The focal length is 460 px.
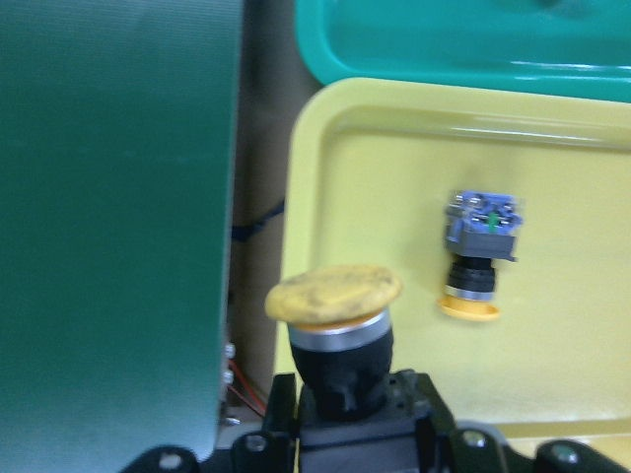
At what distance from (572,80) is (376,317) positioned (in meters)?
0.225

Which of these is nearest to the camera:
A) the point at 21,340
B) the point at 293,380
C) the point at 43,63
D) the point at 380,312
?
the point at 380,312

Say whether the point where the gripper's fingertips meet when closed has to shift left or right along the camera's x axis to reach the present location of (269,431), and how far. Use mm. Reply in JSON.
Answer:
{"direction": "left", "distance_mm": 24}

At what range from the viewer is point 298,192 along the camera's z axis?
0.247 metres

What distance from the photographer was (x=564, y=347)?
0.319 metres

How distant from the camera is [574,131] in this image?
27.3 centimetres

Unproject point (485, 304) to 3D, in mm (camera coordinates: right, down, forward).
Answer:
(103, 45, 285)

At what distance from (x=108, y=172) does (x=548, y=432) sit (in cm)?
33.5

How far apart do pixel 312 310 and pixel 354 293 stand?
13 millimetres

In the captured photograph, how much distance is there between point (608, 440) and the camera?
332mm

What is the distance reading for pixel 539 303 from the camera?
1.013ft

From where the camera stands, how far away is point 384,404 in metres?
0.129

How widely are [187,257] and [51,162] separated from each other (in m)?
0.068

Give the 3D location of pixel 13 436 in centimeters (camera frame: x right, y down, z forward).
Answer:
(-14.4, 9.5, 21.0)

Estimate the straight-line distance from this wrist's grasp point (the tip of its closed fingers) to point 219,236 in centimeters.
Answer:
9.3

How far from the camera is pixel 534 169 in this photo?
288mm

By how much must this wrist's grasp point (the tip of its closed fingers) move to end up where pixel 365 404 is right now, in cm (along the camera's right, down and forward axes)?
(0.1, -1.4, -3.6)

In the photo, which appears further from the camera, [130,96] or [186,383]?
[186,383]

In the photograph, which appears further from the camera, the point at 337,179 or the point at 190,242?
the point at 337,179

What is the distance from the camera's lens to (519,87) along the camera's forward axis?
25.8 cm

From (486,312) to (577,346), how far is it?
89 mm

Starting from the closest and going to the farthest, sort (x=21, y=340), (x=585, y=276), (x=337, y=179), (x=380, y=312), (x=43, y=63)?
(x=380, y=312) < (x=43, y=63) < (x=21, y=340) < (x=337, y=179) < (x=585, y=276)

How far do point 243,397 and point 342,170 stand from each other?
0.157 m

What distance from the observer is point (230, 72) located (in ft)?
0.628

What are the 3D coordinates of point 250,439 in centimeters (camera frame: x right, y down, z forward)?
(-1.7, 5.1, 11.2)

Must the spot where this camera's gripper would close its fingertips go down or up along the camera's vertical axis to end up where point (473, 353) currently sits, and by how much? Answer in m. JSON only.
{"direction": "down", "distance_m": 0.022}

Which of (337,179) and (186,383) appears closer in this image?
(186,383)
